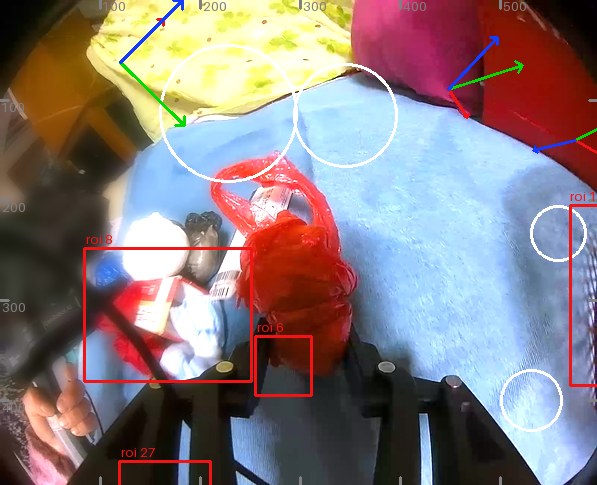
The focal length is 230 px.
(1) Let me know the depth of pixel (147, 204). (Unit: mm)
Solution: Roughly 428 mm.
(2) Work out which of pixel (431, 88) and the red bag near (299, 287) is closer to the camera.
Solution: The red bag near (299, 287).
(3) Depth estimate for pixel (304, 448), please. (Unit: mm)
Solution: Roughly 101 mm.
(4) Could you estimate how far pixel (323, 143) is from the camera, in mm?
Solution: Roughly 239 mm.
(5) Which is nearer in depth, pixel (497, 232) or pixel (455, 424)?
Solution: Pixel (455, 424).
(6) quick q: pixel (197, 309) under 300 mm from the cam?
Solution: Yes.
